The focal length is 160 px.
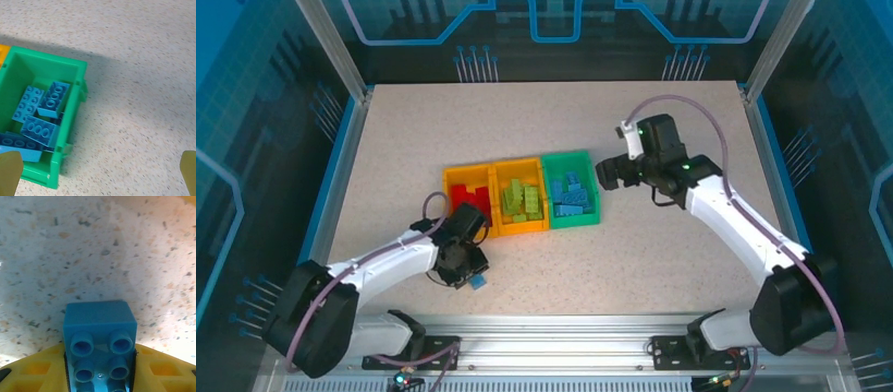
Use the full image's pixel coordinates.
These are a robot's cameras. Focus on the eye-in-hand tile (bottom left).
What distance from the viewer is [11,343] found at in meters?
0.087

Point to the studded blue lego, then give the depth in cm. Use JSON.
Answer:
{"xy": [99, 333], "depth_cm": 6.9}

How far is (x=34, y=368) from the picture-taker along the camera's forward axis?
7.1cm

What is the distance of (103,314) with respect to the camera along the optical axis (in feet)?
0.241

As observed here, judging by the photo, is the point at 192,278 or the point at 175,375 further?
the point at 192,278

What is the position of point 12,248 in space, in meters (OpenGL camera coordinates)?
(-0.037, 0.019, -0.067)

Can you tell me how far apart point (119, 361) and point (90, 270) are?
0.044 m

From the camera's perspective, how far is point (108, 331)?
69 mm

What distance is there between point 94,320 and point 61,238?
3.8 centimetres

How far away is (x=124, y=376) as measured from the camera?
2.95 inches

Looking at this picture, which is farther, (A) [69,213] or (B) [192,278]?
(B) [192,278]

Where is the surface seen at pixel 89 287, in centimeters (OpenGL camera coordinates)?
(-0.4, 0.3, -8.0)

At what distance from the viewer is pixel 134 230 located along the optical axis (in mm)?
71

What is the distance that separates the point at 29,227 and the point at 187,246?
0.074 m

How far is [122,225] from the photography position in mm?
69

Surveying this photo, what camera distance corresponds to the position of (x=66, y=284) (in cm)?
7.7

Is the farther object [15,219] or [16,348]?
[16,348]

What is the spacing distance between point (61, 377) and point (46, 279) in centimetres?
4.4
